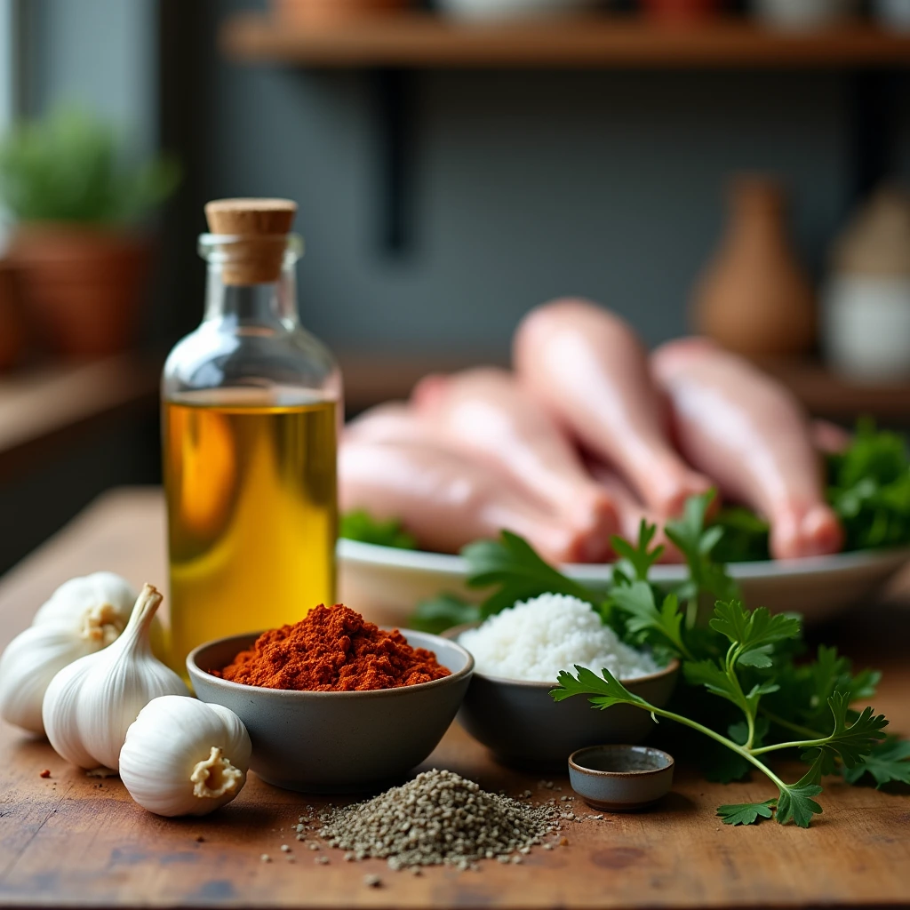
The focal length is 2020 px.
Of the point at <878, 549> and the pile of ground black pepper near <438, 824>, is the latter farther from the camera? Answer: no
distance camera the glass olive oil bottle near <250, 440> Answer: approximately 85.3 cm
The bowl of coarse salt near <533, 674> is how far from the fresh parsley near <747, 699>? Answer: approximately 8.4 cm
